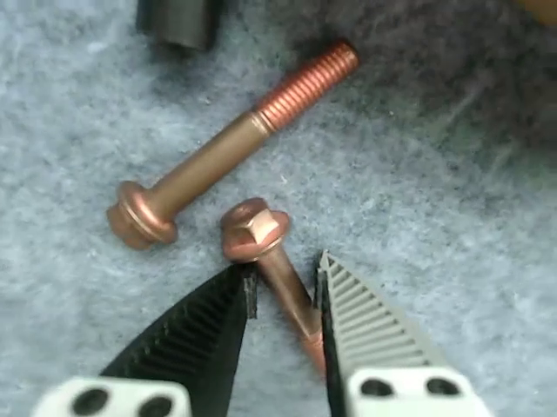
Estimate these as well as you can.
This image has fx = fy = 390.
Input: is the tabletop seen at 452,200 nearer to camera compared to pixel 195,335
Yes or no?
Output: No
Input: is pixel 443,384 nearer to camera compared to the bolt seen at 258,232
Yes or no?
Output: Yes
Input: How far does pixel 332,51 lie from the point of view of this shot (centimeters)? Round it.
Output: 10 centimeters
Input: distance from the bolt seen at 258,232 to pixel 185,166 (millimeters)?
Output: 25 millimeters
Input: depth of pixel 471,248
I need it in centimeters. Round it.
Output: 12 centimeters
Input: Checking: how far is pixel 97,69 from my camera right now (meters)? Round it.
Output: 0.10 meters
